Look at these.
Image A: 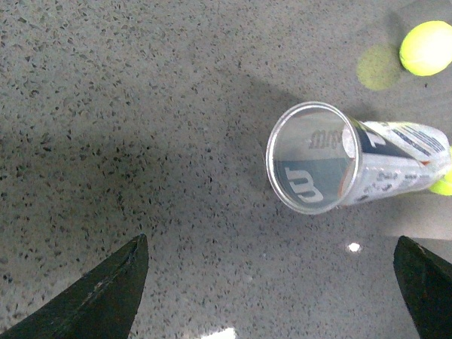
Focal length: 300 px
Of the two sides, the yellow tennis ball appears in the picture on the right.
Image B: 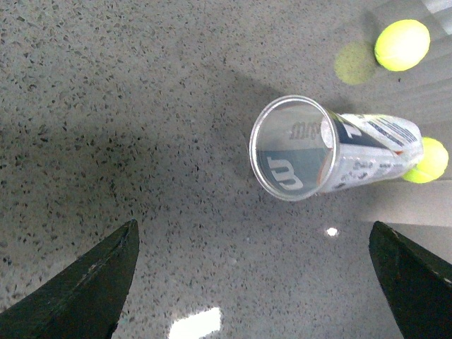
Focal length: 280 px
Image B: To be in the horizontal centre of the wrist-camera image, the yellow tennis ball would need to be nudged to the left.
